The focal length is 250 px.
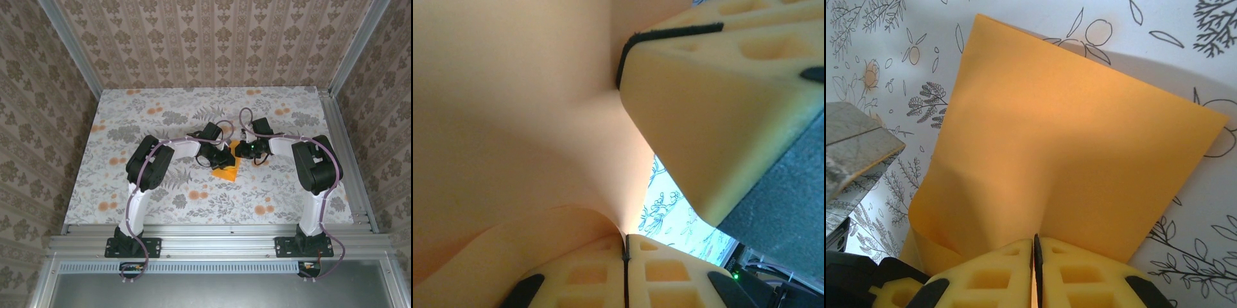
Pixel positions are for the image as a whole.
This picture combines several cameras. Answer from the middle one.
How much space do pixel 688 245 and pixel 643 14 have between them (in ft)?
0.514

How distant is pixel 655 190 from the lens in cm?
10.6

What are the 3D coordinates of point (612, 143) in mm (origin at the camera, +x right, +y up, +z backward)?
(-2, 3, -73)

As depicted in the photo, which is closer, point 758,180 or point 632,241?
point 758,180

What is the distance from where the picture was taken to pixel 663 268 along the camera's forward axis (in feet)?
0.229

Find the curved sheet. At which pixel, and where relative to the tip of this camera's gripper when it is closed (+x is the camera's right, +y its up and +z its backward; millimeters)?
(509, 96), offset (-22, 45, 48)

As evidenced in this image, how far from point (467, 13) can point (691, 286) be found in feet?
0.222

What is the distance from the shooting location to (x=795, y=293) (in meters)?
0.337

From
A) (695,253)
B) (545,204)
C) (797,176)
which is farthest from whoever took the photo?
(695,253)

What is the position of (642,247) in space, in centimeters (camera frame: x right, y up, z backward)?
(0.7, -3.0, -7.9)

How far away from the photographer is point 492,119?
0.147 ft

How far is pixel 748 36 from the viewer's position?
4.6 cm

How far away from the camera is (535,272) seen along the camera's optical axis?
6.4 cm

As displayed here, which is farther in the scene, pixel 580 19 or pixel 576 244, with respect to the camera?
pixel 576 244

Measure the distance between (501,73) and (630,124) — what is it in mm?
41

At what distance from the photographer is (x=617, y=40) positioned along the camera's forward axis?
0.060m

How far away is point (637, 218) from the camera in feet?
0.338
